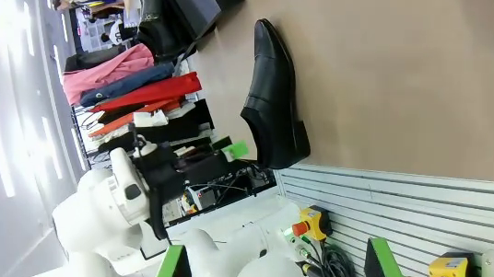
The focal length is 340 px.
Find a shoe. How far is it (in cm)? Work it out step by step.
Location: (268, 112)
Opposite edges: (254, 29), (283, 168)
Size in pixels = √((283 - 254)² + (168 - 29)²) = 142 px
Real size ≈ 26.1 cm
Distance = focal length · real size / size in pixels = 340 · 26.1 / 142 = 62.5 cm
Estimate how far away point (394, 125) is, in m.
0.411
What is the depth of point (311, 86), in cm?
55.2
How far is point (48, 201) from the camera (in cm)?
355.8
